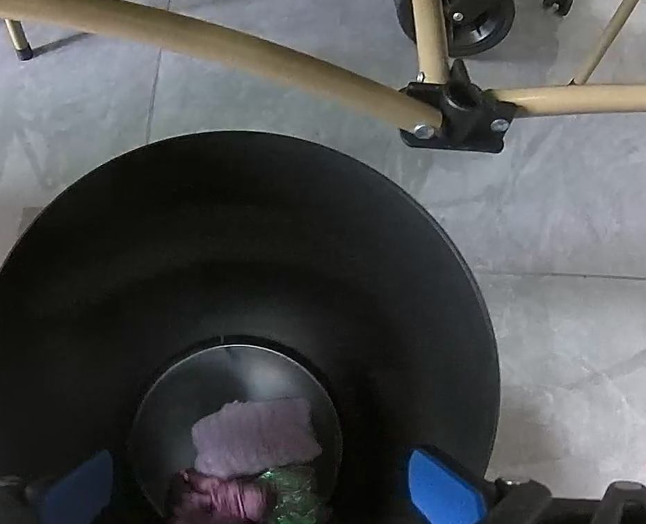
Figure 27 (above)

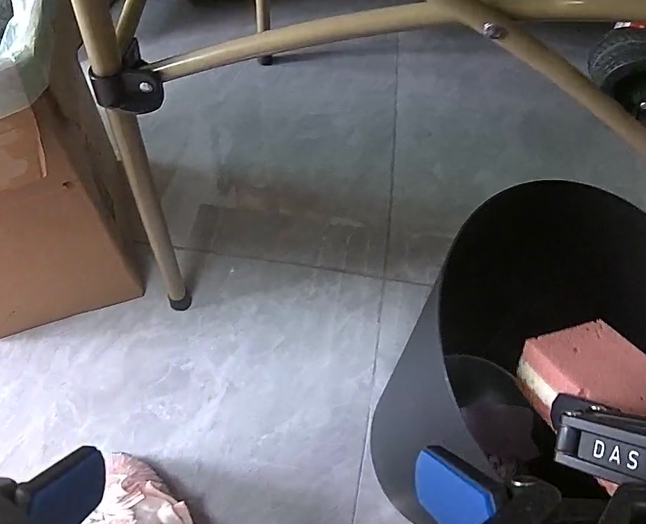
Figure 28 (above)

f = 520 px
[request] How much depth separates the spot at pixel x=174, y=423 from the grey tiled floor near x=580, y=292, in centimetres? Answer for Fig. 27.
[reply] About 14 cm
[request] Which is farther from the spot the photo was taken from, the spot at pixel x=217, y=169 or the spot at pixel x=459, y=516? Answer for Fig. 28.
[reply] The spot at pixel x=217, y=169
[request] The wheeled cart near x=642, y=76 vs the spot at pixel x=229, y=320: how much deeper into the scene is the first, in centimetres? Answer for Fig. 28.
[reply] About 12 cm
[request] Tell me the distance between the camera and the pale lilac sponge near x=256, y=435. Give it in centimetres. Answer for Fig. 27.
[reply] About 39 cm
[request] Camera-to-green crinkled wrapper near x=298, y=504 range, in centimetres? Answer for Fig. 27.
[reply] About 36 cm
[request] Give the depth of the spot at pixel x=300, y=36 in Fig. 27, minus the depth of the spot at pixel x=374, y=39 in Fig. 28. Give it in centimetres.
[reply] -13 cm
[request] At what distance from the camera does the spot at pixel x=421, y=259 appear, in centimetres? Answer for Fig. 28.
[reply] About 60 cm
